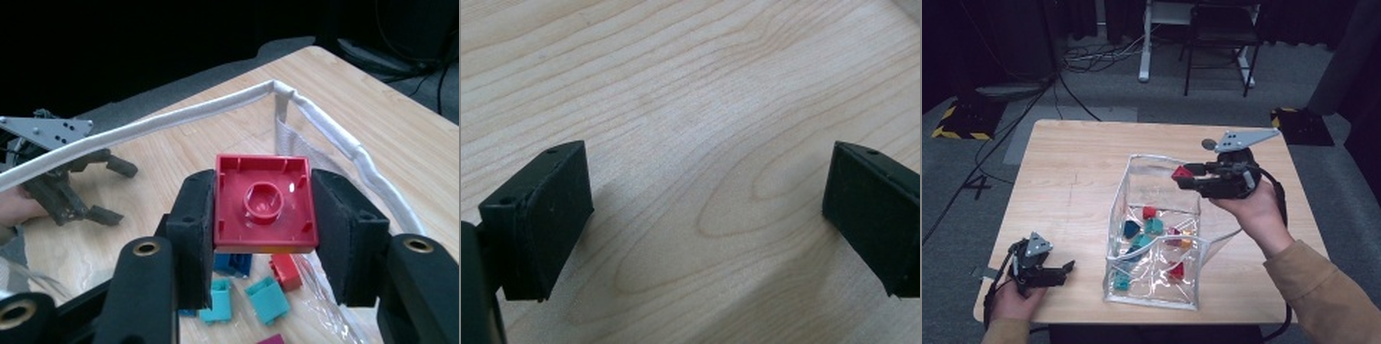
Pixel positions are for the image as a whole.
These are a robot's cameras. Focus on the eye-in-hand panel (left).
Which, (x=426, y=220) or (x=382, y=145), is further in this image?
(x=382, y=145)

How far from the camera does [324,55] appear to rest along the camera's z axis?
1.985 ft

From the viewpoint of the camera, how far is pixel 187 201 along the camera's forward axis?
0.083 m

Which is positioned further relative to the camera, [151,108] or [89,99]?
[151,108]

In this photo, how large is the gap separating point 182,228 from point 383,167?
1.340ft

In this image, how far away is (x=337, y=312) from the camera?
30.6 cm

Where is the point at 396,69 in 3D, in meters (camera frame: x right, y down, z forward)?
(0.856, -0.526, 1.570)

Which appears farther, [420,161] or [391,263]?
[420,161]

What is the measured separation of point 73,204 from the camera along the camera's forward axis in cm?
36.1

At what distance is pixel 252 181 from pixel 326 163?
0.131m

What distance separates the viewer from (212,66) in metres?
1.571

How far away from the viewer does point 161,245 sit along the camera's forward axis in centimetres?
7.0

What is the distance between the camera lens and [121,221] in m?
0.406

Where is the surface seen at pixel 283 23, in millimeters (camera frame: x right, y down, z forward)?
(282, -778, 1621)

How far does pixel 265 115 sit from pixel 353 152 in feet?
1.128

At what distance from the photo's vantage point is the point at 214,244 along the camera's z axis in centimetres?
9.0

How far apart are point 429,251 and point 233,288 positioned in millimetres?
293

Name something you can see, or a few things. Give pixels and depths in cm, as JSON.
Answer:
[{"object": "red square brick", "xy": [263, 205], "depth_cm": 10.1}]
